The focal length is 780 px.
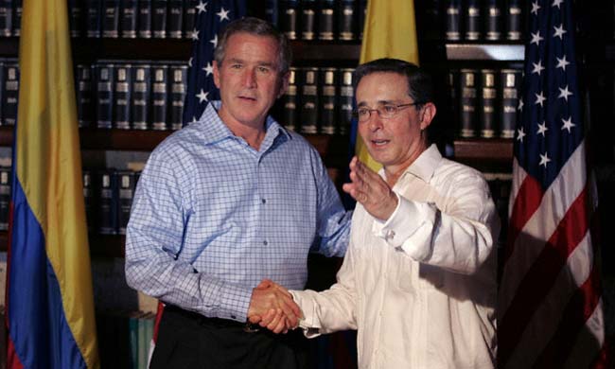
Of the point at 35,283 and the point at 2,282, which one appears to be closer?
the point at 35,283

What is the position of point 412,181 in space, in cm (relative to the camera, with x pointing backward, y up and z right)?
(-200, 1, 27)

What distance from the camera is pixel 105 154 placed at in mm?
4383

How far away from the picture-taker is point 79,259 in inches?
136

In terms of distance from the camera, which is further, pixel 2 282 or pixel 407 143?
pixel 2 282

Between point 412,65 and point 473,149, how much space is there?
4.90ft

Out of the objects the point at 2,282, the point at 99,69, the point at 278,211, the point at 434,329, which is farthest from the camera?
the point at 2,282

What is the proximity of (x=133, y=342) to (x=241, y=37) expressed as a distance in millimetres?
1850

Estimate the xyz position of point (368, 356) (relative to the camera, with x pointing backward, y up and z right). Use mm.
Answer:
(-2018, -442, 157)

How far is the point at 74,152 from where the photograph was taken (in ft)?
11.4

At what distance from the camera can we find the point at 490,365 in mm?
1927

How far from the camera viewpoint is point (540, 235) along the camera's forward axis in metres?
3.24

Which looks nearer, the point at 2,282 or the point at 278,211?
the point at 278,211

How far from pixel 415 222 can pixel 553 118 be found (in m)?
1.85

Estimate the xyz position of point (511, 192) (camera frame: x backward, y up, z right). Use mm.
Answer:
(-3309, -34, 861)

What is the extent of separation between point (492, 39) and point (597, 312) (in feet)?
4.10

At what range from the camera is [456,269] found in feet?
5.50

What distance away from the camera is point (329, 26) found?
3549 mm

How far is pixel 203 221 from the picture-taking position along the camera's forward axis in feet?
7.95

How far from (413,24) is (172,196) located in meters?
1.45

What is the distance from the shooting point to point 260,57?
2535 mm

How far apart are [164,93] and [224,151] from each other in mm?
1272

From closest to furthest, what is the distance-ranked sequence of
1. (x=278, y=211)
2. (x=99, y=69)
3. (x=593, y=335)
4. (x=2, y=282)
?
(x=278, y=211), (x=593, y=335), (x=99, y=69), (x=2, y=282)
